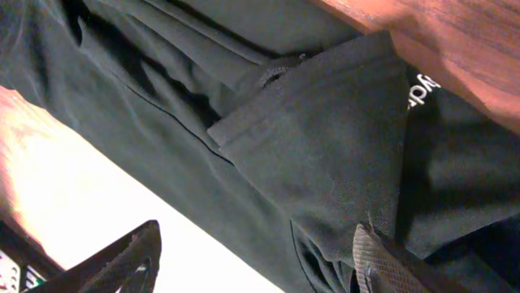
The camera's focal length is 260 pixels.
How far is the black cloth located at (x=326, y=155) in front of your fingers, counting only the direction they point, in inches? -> 2.4 inches
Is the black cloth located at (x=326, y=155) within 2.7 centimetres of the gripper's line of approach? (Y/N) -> N
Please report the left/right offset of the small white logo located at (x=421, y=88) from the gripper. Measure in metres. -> right by 0.097 metres
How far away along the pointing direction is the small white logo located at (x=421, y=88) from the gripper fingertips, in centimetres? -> 8.5 centimetres
